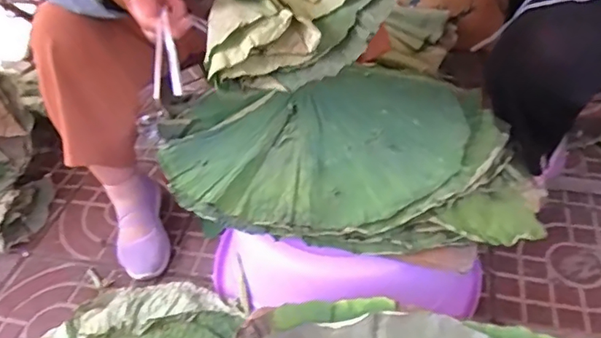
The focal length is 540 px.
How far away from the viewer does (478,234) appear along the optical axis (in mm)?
757

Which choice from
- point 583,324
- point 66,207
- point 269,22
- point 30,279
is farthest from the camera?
point 66,207

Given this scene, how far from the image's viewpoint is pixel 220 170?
2.774 feet

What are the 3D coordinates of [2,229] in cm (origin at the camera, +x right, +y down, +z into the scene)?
(-62.0, 12.7, 111.7)

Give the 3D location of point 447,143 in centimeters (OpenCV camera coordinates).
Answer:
(22.9, -3.9, 83.9)

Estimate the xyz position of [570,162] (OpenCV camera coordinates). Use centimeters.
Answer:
(60.4, -1.5, 120.1)

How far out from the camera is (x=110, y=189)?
1.057 m

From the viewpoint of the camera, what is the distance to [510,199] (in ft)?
2.635

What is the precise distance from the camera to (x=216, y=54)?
0.632 metres

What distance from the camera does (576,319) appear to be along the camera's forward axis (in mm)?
916

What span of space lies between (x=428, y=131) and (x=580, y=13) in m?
0.268

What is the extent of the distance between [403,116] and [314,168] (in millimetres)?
179

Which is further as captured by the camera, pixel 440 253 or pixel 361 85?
pixel 361 85

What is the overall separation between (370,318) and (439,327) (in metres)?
0.072

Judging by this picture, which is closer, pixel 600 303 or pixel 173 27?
pixel 173 27

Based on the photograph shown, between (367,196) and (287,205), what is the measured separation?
118 mm

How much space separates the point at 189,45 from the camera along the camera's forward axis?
1.193 metres

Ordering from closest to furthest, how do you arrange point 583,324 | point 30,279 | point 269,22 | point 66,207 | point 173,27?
point 269,22
point 173,27
point 583,324
point 30,279
point 66,207

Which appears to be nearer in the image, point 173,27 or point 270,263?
point 173,27

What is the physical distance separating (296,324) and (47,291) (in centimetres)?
67.8

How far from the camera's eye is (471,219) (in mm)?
774

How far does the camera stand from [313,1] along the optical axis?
65.9cm

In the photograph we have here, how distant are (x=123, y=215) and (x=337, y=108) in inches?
19.64
